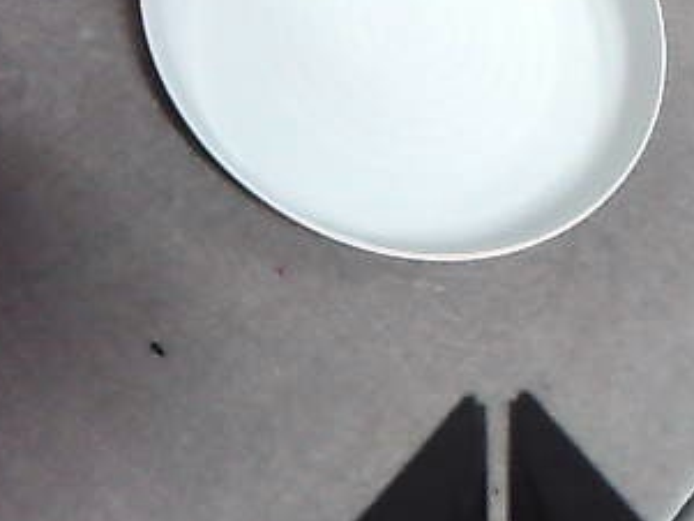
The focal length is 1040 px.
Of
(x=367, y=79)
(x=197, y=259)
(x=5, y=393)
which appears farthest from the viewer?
(x=367, y=79)

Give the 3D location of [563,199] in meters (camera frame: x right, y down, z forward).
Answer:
(0.075, -0.021, 0.357)

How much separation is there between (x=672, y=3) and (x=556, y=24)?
5.6cm

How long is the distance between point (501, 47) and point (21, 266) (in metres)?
0.176

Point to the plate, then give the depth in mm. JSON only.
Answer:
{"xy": [402, 12], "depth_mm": 370}

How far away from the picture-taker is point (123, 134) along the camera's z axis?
0.341 metres

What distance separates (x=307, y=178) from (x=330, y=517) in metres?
0.106

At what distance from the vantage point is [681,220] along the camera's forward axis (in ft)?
1.227

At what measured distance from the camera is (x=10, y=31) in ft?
1.126

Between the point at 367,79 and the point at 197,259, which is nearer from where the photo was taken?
the point at 197,259

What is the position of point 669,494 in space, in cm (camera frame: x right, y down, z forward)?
(10.7, 7.8, 34.5)

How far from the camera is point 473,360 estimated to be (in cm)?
34.4

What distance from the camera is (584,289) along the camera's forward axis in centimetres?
35.9

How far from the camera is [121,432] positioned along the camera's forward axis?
1.043 ft

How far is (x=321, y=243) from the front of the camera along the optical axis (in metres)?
0.344

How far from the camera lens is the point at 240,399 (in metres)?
0.326

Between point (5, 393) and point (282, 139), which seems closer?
point (5, 393)

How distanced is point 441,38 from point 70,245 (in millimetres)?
143
